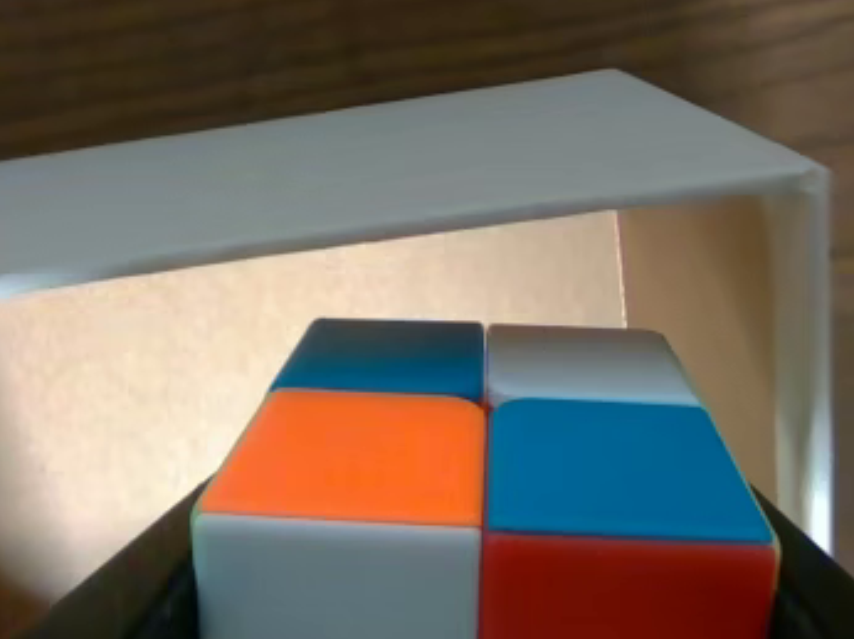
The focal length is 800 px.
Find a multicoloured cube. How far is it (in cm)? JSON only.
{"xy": [393, 578], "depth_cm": 6.9}
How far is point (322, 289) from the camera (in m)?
0.199
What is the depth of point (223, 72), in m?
0.182
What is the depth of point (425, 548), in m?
0.069
